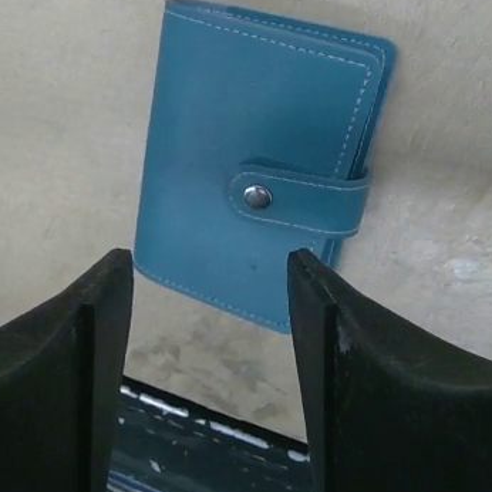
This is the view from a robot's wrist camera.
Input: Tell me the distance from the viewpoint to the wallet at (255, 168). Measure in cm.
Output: 18.2 centimetres from the camera.
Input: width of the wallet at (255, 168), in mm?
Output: Something like 79 millimetres.
